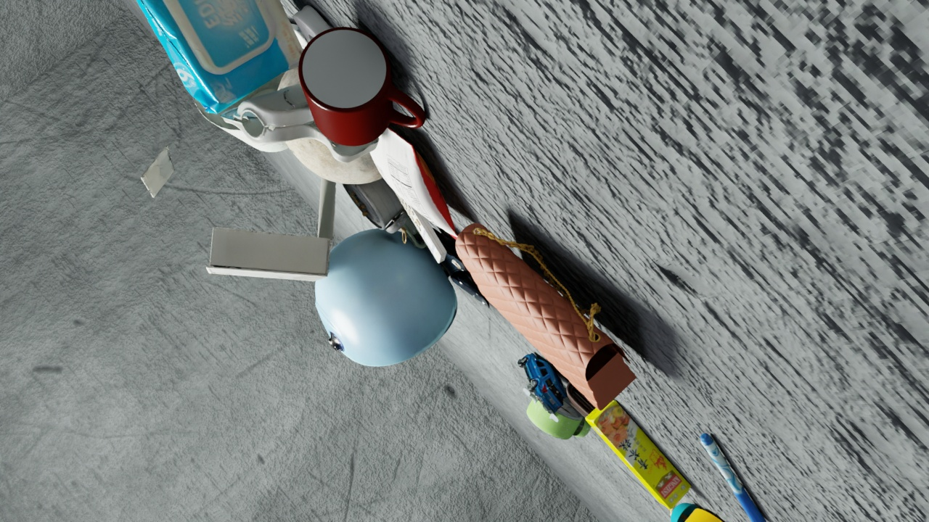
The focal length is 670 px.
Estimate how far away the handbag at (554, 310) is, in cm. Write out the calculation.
Endpoints: (460, 231), (621, 392)
Actual size ≈ 20.2 cm
Size in pixels = √((621 - 460)² + (392 - 231)²) = 228 px
Depth = focal length · actual size / size in pixels = 670 · 20.2 / 228 = 59.4 cm
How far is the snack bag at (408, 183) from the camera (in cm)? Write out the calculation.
Endpoints: (378, 138), (456, 236)
Actual size ≈ 13.5 cm
Size in pixels = √((456 - 378)² + (236 - 138)²) = 125 px
Depth = focal length · actual size / size in pixels = 670 · 13.5 / 125 = 72.4 cm
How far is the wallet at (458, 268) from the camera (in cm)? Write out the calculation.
Endpoints: (440, 228), (481, 301)
Actual size ≈ 11.2 cm
Size in pixels = √((481 - 440)² + (301 - 228)²) = 84 px
Depth = focal length · actual size / size in pixels = 670 · 11.2 / 84 = 89.3 cm
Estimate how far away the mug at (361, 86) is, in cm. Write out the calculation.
Endpoints: (315, 36), (381, 135)
Actual size ≈ 10.1 cm
Size in pixels = √((381 - 315)² + (135 - 36)²) = 119 px
Depth = focal length · actual size / size in pixels = 670 · 10.1 / 119 = 56.9 cm
